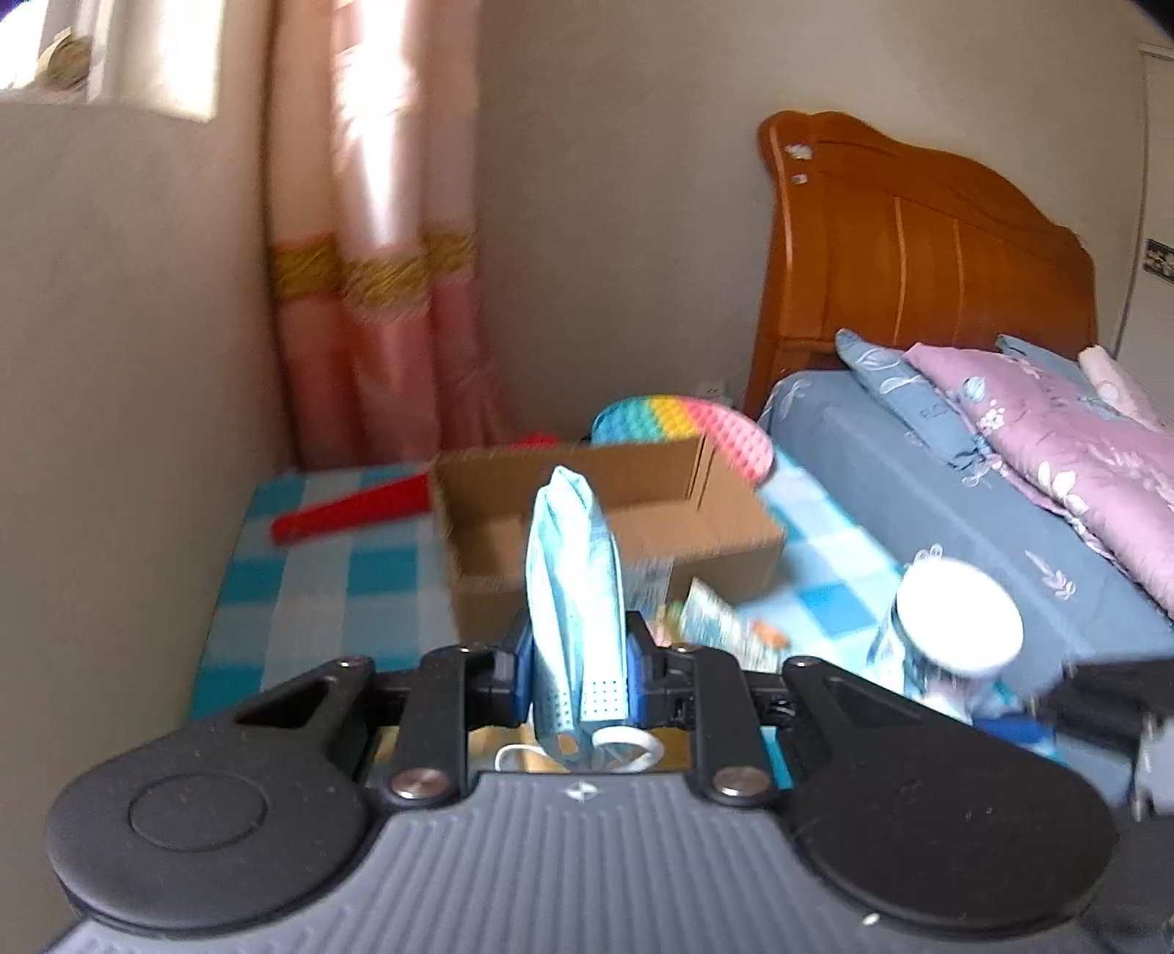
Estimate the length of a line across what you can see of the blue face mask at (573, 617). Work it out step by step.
Physical size ≈ 2.2 cm
Opposite edges: (531, 620), (623, 615)
Size in the image = √((623 − 531)² + (620 − 615)²) = 92 px
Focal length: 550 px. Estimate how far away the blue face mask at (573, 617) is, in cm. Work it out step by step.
Depth = focal length × physical size / size in the image = 550 × 2.2 / 92 = 13.2 cm
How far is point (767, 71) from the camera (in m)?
0.920
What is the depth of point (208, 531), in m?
0.352
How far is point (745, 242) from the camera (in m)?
1.152
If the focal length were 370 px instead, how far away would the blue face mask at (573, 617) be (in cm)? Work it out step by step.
Depth = focal length × physical size / size in the image = 370 × 2.2 / 92 = 8.8 cm
